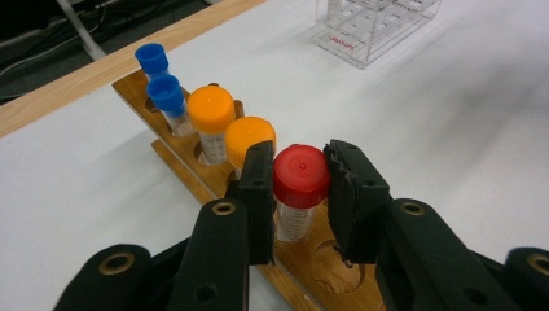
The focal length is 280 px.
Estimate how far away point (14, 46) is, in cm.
157.9
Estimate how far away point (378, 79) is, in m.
0.32
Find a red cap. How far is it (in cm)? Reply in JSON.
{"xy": [302, 174], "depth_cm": 8.4}
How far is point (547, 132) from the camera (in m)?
0.26
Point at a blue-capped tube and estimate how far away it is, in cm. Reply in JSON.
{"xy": [165, 92], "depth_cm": 14.2}
